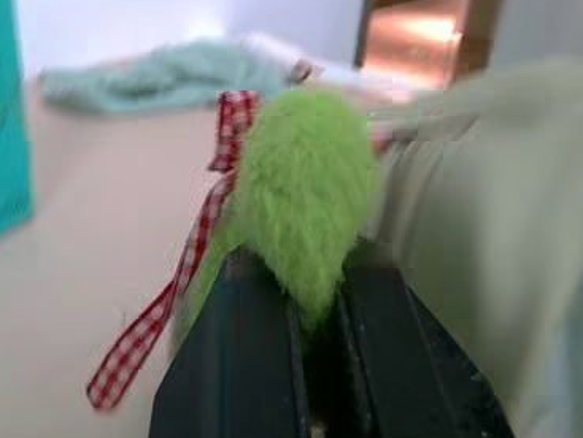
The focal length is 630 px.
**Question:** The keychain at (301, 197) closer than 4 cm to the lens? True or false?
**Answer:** false

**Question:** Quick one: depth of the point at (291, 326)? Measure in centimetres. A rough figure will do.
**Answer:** 7

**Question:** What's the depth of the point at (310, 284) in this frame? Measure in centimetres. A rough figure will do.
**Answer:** 7

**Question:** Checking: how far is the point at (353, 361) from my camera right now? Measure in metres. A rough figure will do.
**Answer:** 0.07

